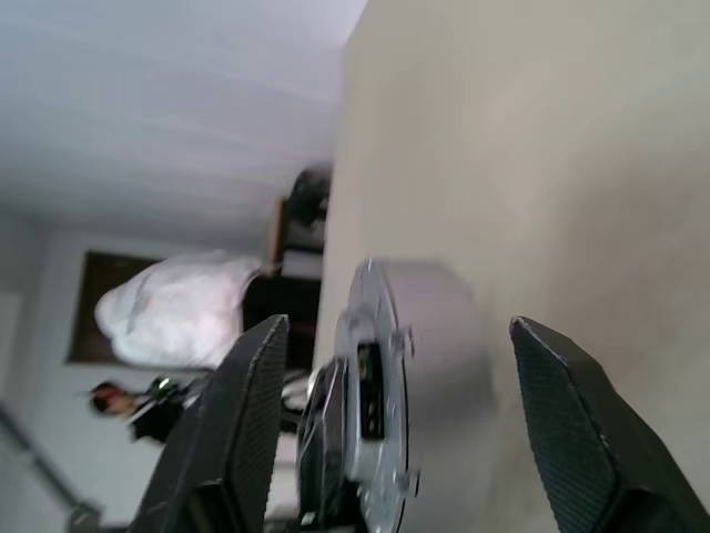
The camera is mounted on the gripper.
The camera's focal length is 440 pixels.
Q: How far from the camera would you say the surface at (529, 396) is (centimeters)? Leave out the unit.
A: 9.4
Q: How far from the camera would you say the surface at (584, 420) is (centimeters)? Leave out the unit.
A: 7.2
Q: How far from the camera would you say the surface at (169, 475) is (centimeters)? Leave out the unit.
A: 6.3
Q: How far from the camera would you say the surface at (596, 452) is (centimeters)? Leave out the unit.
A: 6.8
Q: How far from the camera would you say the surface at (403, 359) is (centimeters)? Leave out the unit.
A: 10.8
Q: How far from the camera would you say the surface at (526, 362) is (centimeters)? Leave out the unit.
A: 9.7
